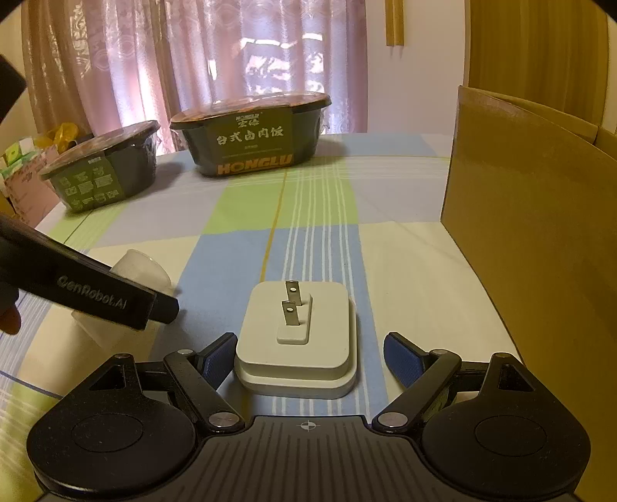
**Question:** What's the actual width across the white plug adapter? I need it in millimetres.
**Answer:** 55

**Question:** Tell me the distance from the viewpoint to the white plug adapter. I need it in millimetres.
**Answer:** 125

